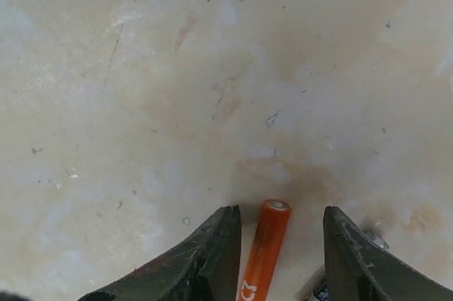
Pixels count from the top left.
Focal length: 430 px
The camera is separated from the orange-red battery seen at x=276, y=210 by 15 cm.
